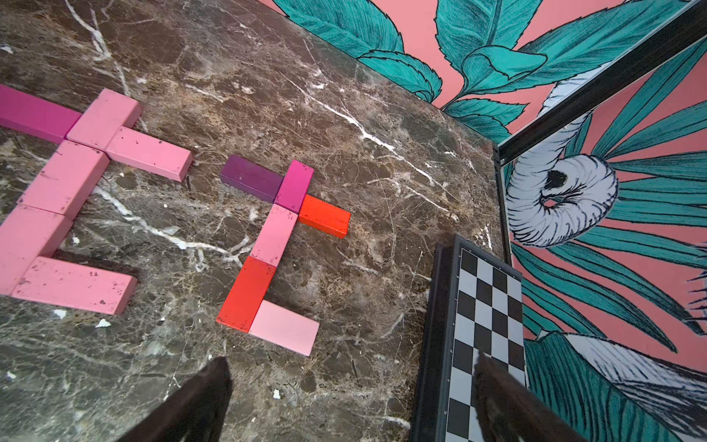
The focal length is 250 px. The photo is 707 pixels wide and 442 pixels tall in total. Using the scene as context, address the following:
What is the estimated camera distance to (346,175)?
34.6 cm

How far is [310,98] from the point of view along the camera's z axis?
0.37m

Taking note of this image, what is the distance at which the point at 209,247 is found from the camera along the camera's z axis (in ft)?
0.81

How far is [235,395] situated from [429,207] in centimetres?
33.0

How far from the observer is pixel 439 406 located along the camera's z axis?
25.0cm

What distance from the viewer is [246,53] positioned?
1.133ft

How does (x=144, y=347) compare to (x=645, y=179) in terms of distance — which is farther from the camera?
(x=645, y=179)

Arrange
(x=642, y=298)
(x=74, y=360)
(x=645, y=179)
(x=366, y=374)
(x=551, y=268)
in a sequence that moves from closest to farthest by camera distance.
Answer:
(x=74, y=360)
(x=366, y=374)
(x=642, y=298)
(x=645, y=179)
(x=551, y=268)

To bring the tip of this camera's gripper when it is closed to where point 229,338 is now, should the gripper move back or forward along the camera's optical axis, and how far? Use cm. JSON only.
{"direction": "forward", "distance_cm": 13.3}

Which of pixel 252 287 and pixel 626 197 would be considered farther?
pixel 626 197

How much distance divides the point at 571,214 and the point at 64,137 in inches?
26.30

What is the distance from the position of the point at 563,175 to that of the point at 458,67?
0.886ft

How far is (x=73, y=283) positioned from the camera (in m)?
0.19

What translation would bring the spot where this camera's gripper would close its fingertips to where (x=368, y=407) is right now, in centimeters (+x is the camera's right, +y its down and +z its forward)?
(1.8, 12.3, 16.1)

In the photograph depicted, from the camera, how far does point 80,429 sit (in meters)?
0.17

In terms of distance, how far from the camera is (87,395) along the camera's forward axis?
0.593ft

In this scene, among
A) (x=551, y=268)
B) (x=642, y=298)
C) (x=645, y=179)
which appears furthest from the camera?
(x=551, y=268)

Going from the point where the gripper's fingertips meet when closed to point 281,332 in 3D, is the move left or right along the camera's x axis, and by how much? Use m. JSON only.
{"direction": "left", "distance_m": 0.065}

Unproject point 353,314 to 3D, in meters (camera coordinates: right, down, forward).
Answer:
(0.003, 0.093, 0.283)

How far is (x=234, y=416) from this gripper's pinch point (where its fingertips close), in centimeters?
18.2

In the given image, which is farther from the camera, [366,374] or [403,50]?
[403,50]

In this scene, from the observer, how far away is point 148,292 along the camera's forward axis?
215mm

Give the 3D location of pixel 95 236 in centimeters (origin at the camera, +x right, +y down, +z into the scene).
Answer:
(-21.9, 0.7, 21.3)

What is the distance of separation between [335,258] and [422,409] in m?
0.18

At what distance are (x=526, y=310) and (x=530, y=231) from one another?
0.14 m

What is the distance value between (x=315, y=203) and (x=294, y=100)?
15.8 centimetres

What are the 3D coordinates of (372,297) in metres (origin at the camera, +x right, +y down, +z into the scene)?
(0.027, 0.080, 0.300)
